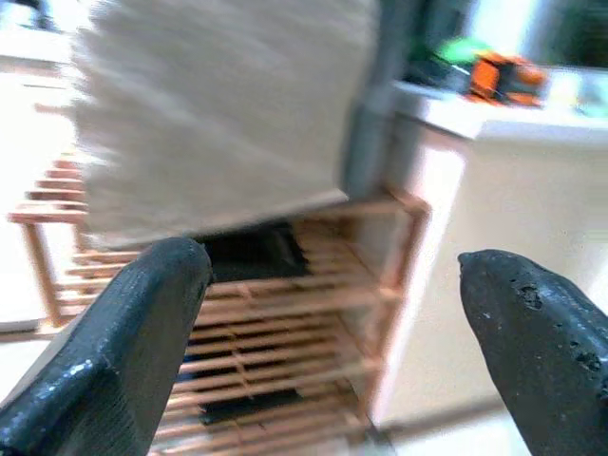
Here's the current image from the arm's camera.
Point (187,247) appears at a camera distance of 0.089m.
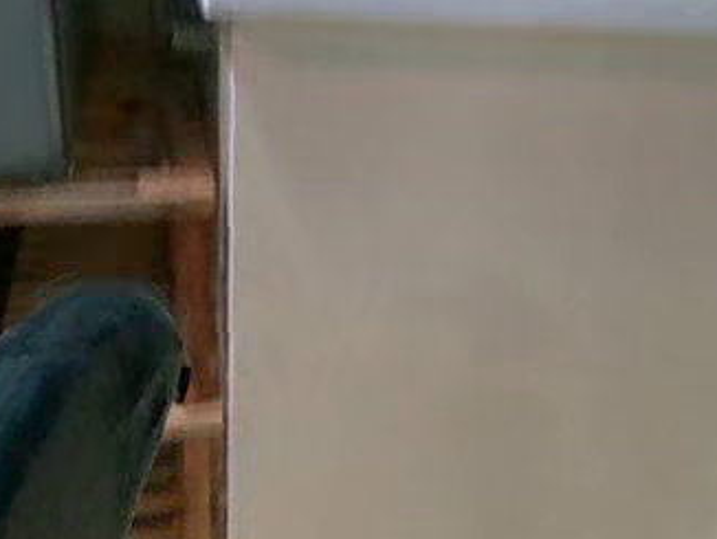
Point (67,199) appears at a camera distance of 0.573m.
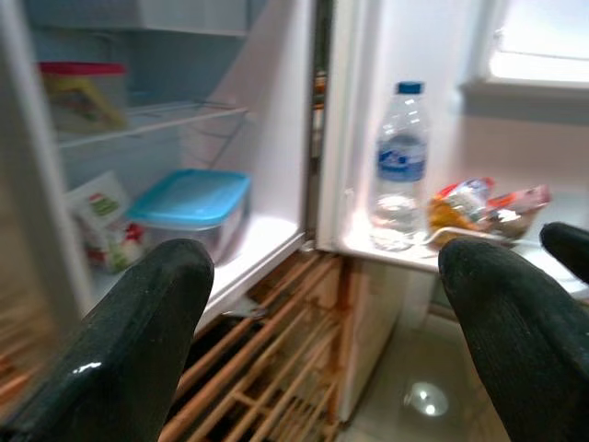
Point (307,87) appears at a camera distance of 0.527m.
